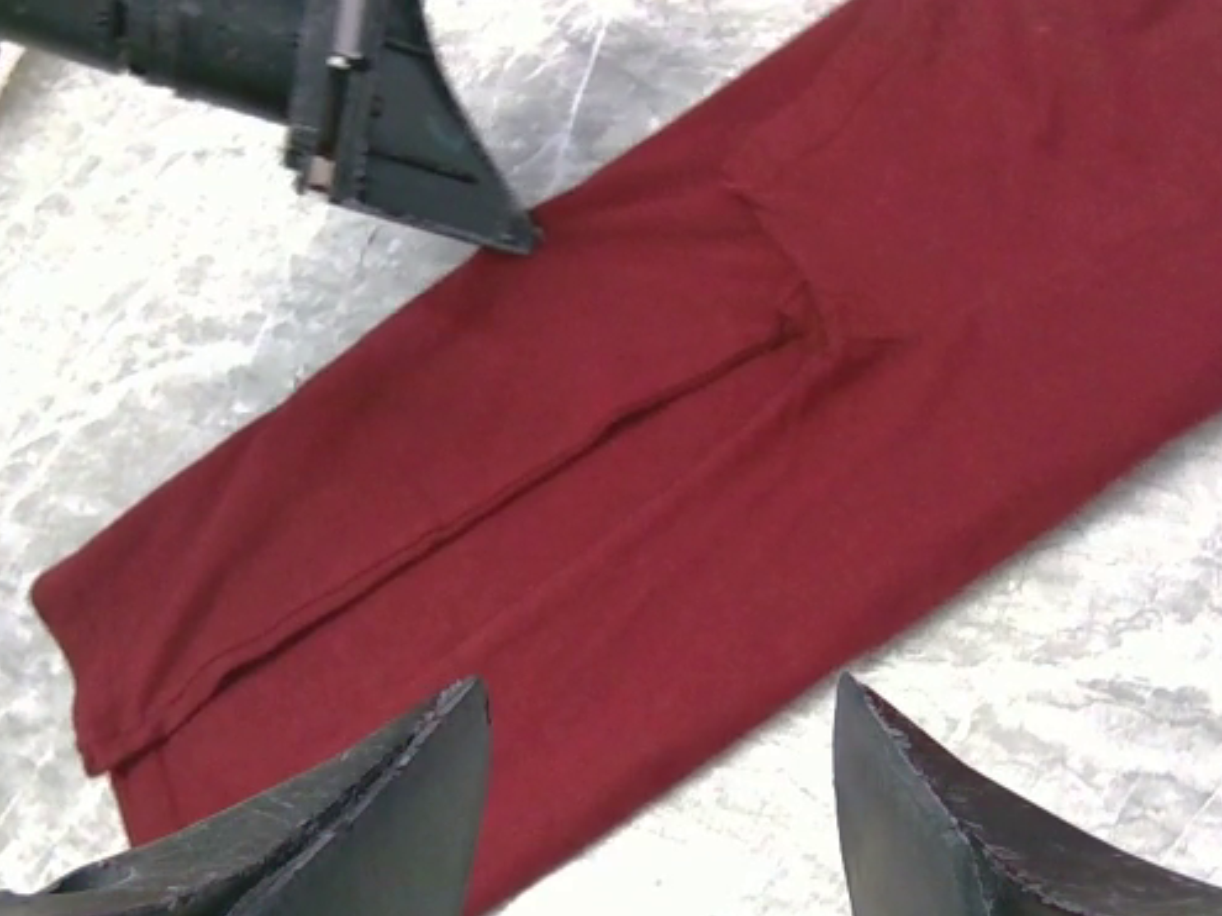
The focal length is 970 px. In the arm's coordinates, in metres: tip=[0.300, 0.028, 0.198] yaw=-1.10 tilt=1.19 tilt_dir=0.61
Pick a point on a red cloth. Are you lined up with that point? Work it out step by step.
Red cloth: pixel (833, 344)
Where the gripper would land if lowered straight down: (868, 796)
Error right in the image ≈ -0.005 m
Error up in the image ≈ 0.163 m
Image right, in the arm's axes = (cos(yaw), sin(yaw)) = (cos(-1.10), sin(-1.10)) = (0.454, -0.891)
Image up, in the arm's axes = (-sin(yaw), cos(yaw)) = (0.891, 0.454)
Move = error right × image right + error up × image up = -0.005 × (0.454, -0.891) + 0.163 × (0.891, 0.454) = (0.143, 0.078) m
Target = tip + move = (0.300, 0.028) + (0.143, 0.078) = (0.443, 0.106) m
Distance to move = √(0.143² + 0.078²) = 0.163 m
Lined up (within 0.02 m)? 0.163 ≥ 0.02, so no
